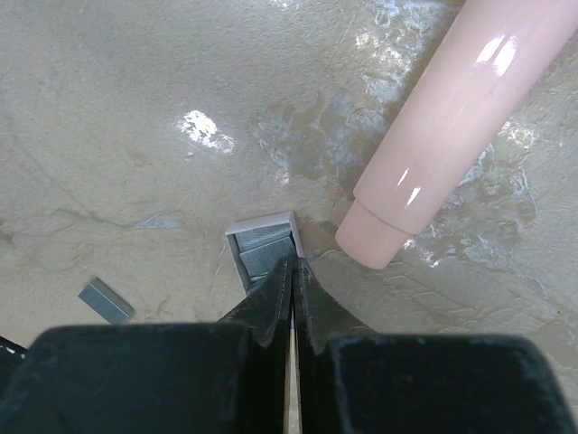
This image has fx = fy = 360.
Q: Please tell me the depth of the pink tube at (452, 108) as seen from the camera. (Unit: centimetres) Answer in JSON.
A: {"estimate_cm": 11.4}
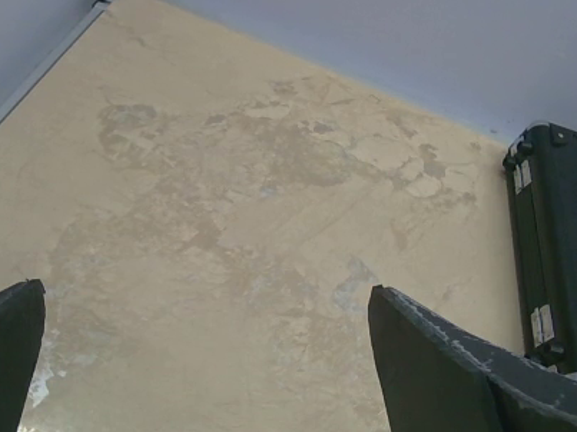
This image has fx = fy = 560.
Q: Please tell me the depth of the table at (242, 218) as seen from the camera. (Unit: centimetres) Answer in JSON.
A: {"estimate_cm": 50.0}
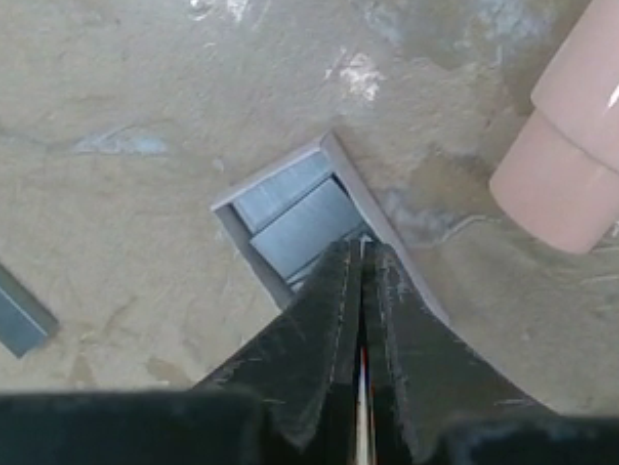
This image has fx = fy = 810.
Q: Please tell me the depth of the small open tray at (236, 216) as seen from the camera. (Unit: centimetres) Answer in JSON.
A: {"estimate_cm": 19.2}
